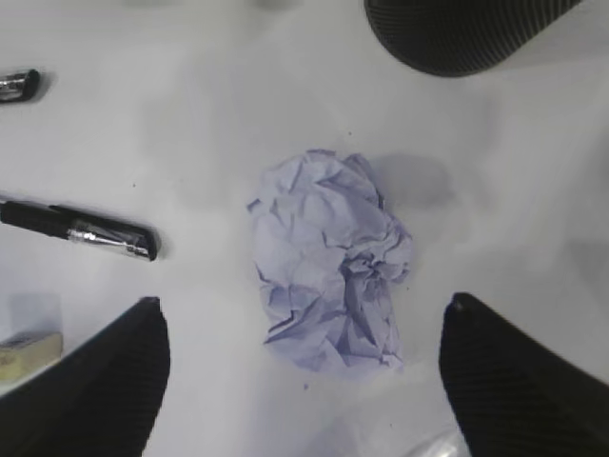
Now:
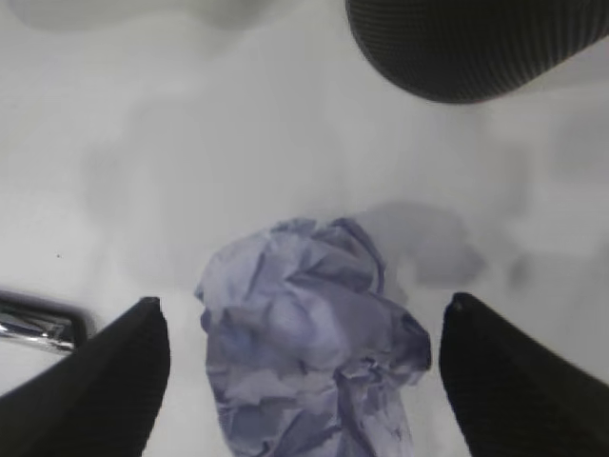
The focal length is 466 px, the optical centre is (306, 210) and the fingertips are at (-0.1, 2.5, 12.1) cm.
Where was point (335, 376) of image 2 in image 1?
[343, 270]
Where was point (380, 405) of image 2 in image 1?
[375, 296]
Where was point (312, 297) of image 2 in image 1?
[334, 194]
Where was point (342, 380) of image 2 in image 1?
[349, 273]
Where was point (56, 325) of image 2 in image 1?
[133, 236]
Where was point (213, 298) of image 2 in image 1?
[266, 194]
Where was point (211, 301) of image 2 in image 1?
[265, 196]
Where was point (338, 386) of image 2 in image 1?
[346, 278]
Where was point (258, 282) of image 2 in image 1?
[297, 182]
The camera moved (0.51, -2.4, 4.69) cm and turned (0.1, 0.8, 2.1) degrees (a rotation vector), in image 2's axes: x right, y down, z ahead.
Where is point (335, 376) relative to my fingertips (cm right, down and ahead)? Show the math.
In image 1: (343, 270)
Lens distortion: small
Corrected for the turn = (343, 270) rotated by (-0.1, -0.8, -2.1) degrees = (339, 269)
Parallax in y = 269 - 376 = -107 px
Pixels from centre = 269 - 210 = 59 px
Depth = (focal length × move down - pixels from centre × move ahead) / parallax = (466 × (-2.4) - 59 × 4.69) / (-107) = (-1118.4 - 276.71) / (-107) = -1395.11 / (-107) = 13.0 cm
Right of the camera = (x - centre x) × depth / focal length = (335 - 306) × 13.0 / 466 = 0.8 cm
Down from the camera = (y - centre y) × depth / focal length = (376 - 210) × 13.0 / 466 = 4.6 cm
Offset = (right, down, depth) - fingertips = (0.8, 4.6, 13.0) - (-0.1, 2.5, 12.1) = (0.9, 2.1, 0.9) cm
Would closing now pinch that exact spot? no
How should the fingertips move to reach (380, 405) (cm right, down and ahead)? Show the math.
In image 1: (375, 296)
Lens distortion: small
Corrected for the turn = (375, 296) rotated by (-0.1, -0.8, -2.1) degrees = (371, 294)
Parallax in y = 294 - 405 = -111 px
Pixels from centre = 294 - 210 = 84 px
Depth = (focal length × move down - pixels from centre × move ahead) / parallax = (466 × (-2.4) - 84 × 4.69) / (-111) = (-1118.4 - 393.96) / (-111) = -1512.36 / (-111) = 13.6 cm
Right of the camera = (x - centre x) × depth / focal length = (380 - 306) × 13.6 / 466 = 2.2 cm
Down from the camera = (y - centre y) × depth / focal length = (405 - 210) × 13.6 / 466 = 5.7 cm
Offset = (right, down, depth) - fingertips = (2.2, 5.7, 13.6) - (-0.1, 2.5, 12.1) = (2.3, 3.2, 1.5) cm
Would closing now pinch that exact spot? no
